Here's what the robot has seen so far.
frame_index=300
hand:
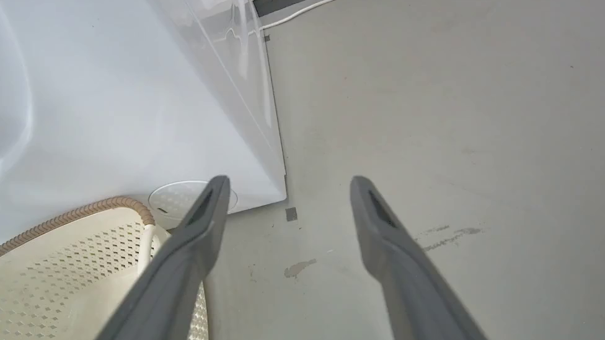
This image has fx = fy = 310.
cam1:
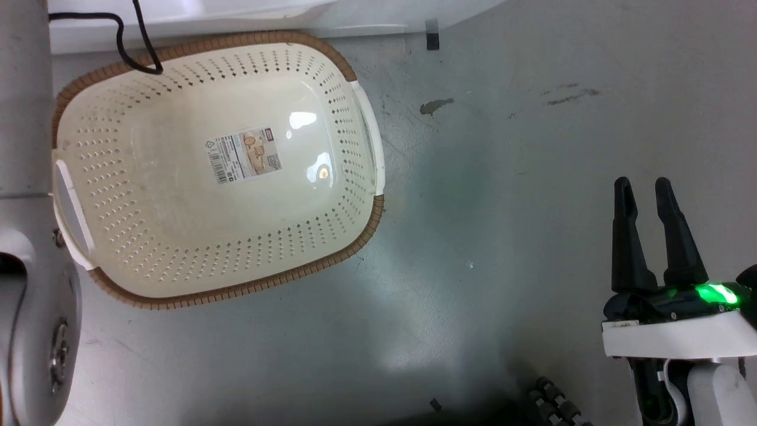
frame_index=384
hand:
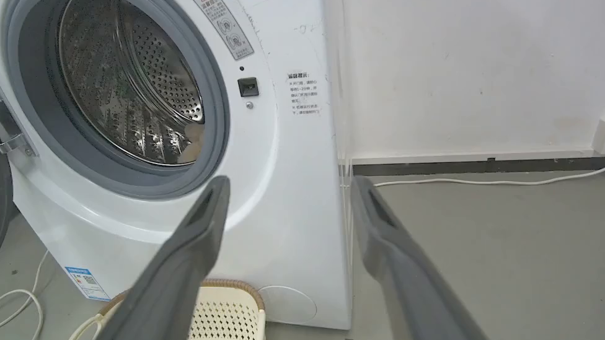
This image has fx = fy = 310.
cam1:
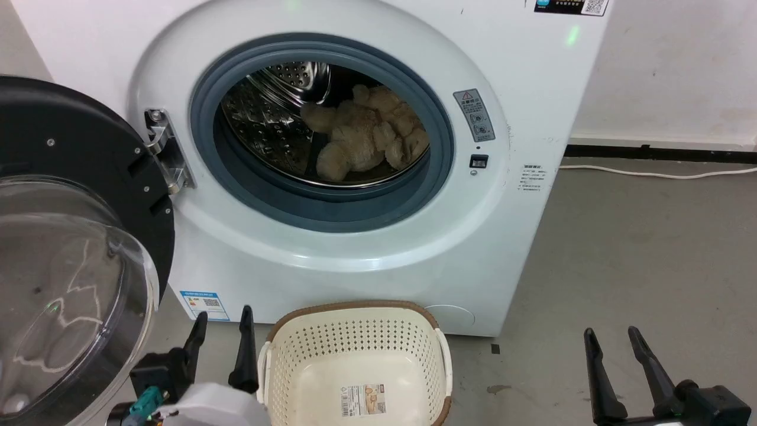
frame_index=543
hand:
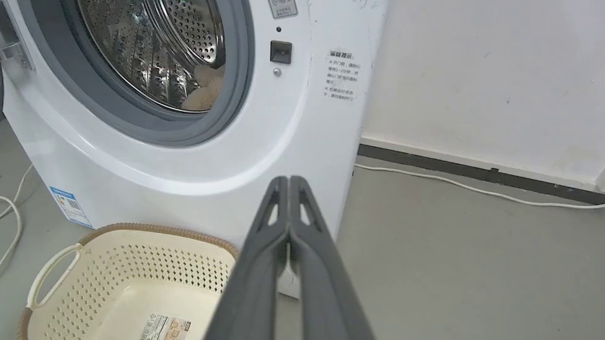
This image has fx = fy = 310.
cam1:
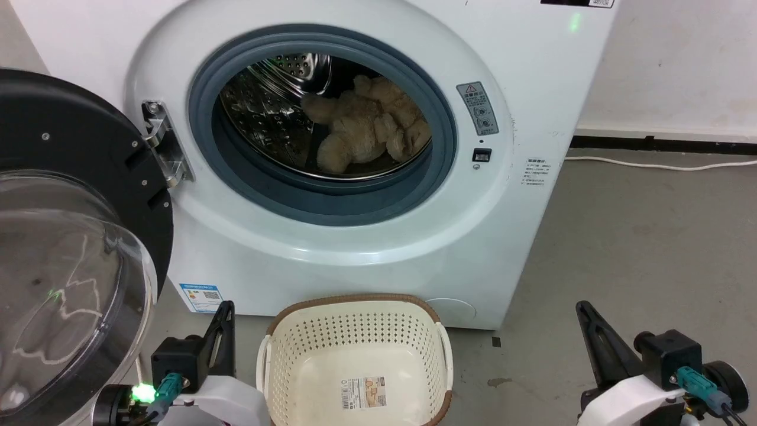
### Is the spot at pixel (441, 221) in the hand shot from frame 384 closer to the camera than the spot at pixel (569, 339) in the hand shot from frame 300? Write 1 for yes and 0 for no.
0

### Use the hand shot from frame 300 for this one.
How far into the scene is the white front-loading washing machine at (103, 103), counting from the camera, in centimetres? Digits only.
23.5

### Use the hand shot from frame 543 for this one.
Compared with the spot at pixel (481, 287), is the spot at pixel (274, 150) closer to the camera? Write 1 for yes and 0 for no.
1

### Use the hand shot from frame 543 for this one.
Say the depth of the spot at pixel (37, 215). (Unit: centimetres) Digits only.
69.9

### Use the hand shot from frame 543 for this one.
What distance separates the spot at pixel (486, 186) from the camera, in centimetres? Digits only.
89.0

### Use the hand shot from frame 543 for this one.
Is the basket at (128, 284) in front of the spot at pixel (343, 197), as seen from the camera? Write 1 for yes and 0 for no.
0

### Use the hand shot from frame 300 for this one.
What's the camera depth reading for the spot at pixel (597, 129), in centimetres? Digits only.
41.0

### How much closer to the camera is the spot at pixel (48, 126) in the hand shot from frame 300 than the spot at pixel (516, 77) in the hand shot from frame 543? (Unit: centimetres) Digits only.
48.6

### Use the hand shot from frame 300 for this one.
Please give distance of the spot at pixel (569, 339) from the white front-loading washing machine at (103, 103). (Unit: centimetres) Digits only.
49.5

